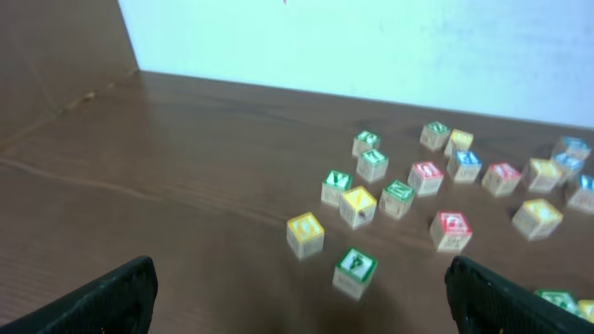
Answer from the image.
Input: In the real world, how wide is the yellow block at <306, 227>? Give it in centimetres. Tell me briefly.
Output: Side to side, the width of the yellow block at <306, 227> is about 2.9 centimetres.
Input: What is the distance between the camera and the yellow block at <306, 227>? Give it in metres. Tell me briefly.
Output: In this image, the depth of the yellow block at <306, 227> is roughly 0.313 metres.
